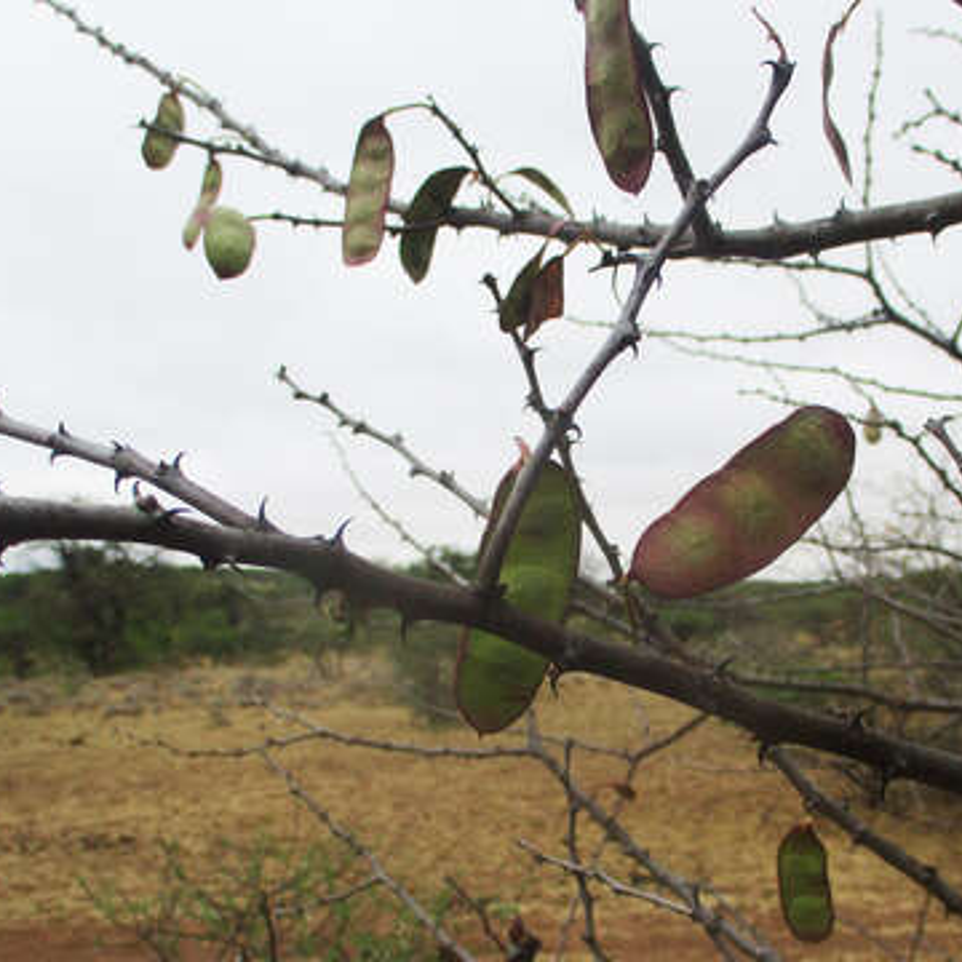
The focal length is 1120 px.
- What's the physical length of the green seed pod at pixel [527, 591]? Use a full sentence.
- Taking its longest dimension, the green seed pod at pixel [527, 591] measures about 5.0 centimeters.
